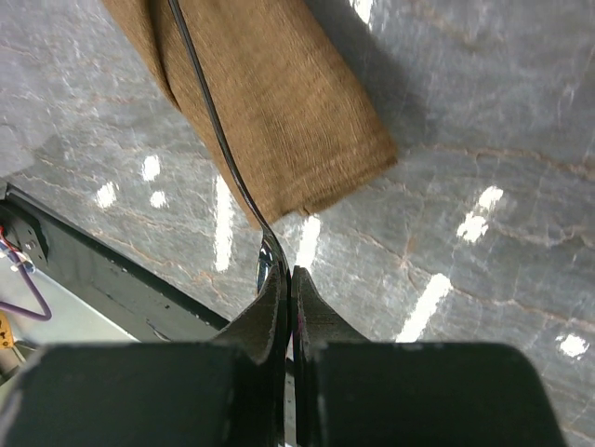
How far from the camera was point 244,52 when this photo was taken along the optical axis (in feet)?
0.47

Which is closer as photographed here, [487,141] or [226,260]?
[487,141]

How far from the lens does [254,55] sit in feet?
0.46

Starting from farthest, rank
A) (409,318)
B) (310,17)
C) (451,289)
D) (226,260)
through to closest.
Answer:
(226,260), (409,318), (451,289), (310,17)

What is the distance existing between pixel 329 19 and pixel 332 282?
0.451 ft

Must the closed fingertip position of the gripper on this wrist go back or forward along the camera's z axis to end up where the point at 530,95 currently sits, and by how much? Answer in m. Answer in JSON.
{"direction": "back", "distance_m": 0.027}

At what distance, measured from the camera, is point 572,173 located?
0.13 m

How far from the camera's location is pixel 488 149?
0.449 feet

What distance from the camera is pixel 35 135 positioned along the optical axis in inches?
11.95

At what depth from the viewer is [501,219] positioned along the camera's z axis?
148 millimetres

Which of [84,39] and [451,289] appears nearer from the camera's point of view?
[451,289]

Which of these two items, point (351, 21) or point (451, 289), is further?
point (451, 289)

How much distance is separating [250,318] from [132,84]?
18.3 cm

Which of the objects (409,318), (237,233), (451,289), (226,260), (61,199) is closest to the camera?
(451,289)

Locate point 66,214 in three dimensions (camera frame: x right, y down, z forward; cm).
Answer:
(-22.6, -1.0, 35.5)

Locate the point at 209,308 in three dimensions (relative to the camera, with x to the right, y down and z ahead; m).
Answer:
(-0.074, 0.072, 0.312)

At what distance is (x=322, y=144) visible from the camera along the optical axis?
13.9 centimetres

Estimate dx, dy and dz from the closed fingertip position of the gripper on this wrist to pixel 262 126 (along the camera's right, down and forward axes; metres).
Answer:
(-0.012, -0.061, 0.001)

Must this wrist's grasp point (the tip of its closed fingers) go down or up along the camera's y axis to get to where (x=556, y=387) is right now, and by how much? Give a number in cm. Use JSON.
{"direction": "down", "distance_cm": 5.9}

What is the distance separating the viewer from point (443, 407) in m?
0.03

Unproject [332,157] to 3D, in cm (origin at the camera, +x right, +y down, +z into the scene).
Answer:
(1.4, -2.5, 13.8)

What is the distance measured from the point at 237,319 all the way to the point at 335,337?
0.03 metres

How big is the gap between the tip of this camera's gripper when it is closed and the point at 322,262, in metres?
0.07

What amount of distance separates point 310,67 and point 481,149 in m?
0.07

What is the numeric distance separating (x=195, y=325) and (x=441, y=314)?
22.7 centimetres

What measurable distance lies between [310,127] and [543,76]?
0.08m

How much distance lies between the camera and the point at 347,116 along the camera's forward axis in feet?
0.43
